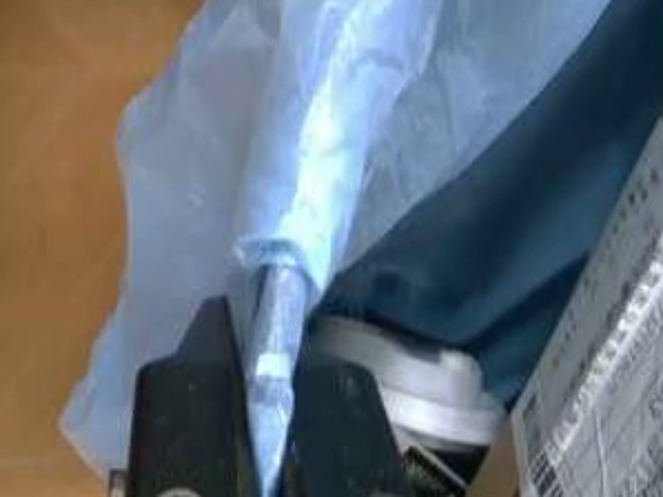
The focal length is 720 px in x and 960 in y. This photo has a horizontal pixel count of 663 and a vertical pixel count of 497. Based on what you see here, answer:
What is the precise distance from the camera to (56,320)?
0.838m

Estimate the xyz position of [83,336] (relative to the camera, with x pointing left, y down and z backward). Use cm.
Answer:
(30.5, 7.9, -84.1)

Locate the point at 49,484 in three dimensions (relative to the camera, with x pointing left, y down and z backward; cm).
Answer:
(32.8, 20.7, -78.0)

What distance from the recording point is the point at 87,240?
2.903 feet

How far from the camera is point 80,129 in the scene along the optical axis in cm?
92.2

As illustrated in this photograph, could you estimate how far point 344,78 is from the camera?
0.336 feet

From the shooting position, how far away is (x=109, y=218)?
0.901 meters

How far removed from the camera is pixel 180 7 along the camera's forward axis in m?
1.038

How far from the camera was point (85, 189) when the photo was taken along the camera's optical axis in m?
0.902

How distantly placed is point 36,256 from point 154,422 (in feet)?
2.722

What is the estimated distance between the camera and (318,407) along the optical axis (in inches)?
4.06

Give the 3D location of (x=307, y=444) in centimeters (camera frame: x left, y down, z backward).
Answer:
(0.3, 2.0, -9.7)

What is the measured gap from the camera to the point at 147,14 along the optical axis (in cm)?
101.5

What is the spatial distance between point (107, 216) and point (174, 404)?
850 millimetres
